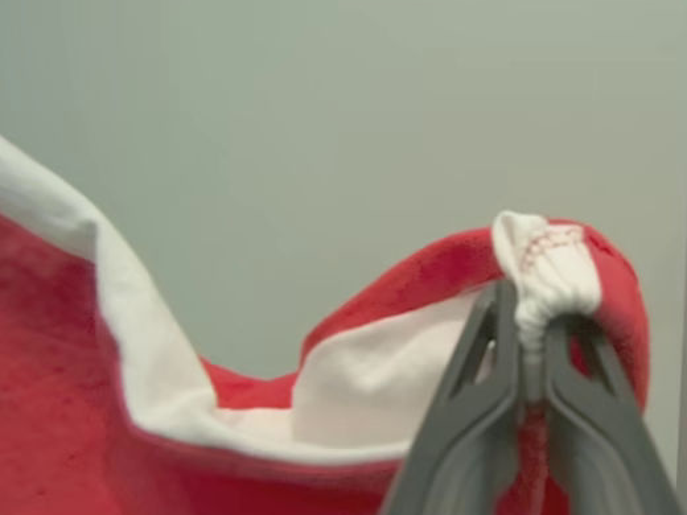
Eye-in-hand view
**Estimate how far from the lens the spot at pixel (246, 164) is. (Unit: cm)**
Roughly 66.0 cm from the viewpoint.

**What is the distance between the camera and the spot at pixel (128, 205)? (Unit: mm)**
About 738 mm from the camera.

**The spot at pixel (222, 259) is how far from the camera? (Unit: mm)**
I'd estimate 685 mm.

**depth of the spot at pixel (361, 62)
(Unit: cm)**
It's about 57.7 cm away.

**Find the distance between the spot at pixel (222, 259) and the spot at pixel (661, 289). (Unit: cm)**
42.1 cm

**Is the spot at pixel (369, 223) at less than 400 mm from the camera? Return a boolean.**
False

